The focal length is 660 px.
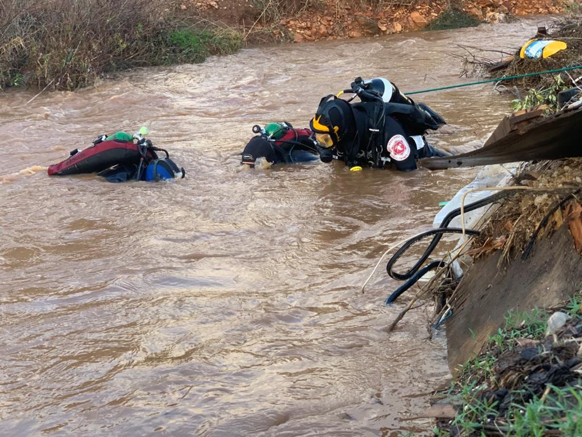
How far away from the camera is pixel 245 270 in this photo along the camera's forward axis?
13.7 ft

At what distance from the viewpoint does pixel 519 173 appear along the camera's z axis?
2619mm

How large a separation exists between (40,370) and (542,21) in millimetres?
15158

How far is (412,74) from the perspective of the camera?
35.3 feet

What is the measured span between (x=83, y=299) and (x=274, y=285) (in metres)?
1.11

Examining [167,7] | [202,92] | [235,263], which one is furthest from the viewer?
[167,7]

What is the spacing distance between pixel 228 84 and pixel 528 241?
9075 mm

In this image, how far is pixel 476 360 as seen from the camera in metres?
2.10

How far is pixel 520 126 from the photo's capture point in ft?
7.32

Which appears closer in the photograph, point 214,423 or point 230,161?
point 214,423

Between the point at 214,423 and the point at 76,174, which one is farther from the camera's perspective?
the point at 76,174

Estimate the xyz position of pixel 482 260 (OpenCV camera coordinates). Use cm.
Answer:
(81, 18, 279)

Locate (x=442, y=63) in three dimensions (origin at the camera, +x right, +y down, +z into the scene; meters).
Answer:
(2.61, -2.66, 11.35)

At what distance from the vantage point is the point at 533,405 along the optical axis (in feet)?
4.98

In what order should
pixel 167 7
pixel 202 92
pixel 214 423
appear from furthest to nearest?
1. pixel 167 7
2. pixel 202 92
3. pixel 214 423

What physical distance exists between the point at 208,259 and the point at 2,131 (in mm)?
5418

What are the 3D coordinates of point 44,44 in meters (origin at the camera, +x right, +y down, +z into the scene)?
(-4.16, -2.93, 11.13)

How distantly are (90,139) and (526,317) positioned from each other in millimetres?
7006

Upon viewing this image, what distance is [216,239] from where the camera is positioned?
4.80m

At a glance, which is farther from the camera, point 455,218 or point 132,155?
point 132,155

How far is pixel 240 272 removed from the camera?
13.6 ft

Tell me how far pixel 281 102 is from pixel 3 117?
396 centimetres

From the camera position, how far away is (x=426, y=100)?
28.9 ft
